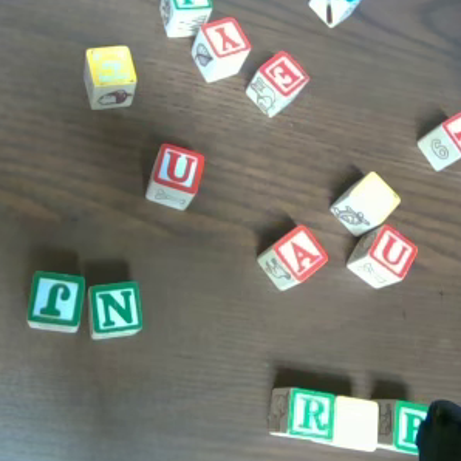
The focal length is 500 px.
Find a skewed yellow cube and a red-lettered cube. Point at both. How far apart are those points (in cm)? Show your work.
Skewed yellow cube: pixel (110, 71), depth ≈ 34.1 cm
Red-lettered cube: pixel (296, 257), depth ≈ 33.1 cm
Difference in the image plane ≈ 17.6 cm
Depth difference = 34.1 − 33.1 = 1.0 cm
Straight-line distance = √(difference in the image plane² + depth difference²) = √(17.6² + 1.0²) = 17.6 cm
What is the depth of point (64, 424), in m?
0.304
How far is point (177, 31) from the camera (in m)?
0.389
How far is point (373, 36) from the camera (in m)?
0.439
